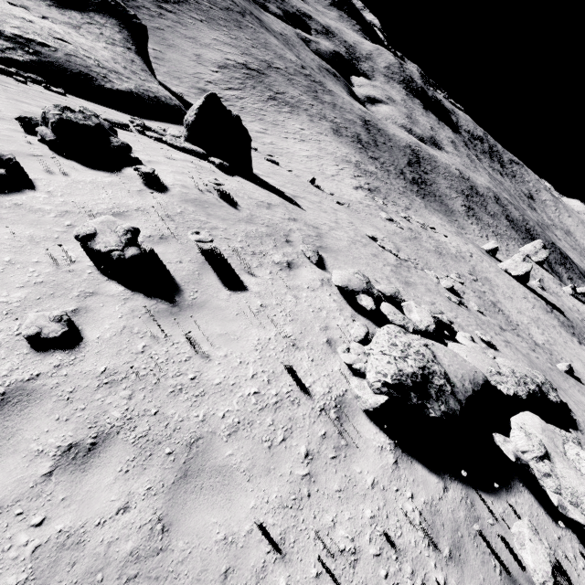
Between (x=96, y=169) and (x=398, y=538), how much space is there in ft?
31.4

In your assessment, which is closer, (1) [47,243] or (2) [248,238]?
(1) [47,243]

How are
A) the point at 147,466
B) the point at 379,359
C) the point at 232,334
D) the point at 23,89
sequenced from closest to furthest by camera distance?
the point at 147,466, the point at 379,359, the point at 232,334, the point at 23,89

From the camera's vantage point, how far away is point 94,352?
157 inches

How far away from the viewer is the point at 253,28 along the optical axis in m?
66.2

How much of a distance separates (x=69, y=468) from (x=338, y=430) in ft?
10.8

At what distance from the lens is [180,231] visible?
671 cm

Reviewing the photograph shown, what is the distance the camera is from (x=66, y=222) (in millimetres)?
5695

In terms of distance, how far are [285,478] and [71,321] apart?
369 cm

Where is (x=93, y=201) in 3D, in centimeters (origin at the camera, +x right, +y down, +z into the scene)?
(-438, -201, 645)

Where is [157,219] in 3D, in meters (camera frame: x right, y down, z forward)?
(-3.08, -1.66, 6.67)

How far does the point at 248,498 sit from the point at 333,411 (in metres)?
1.66

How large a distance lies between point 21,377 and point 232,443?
105 inches

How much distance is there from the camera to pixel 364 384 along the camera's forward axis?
15.7 ft

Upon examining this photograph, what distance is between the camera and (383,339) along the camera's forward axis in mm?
5379

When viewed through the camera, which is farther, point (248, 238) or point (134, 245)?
point (248, 238)

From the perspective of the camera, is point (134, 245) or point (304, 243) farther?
point (304, 243)

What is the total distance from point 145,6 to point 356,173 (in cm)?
4203

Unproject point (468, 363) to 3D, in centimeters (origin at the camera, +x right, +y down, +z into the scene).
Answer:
(351, 141, 583)

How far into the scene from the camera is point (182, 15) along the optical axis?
49469 mm

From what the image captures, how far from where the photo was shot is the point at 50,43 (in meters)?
17.9

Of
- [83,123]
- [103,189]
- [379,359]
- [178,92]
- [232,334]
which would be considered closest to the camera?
[379,359]

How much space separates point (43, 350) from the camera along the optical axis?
3805 millimetres
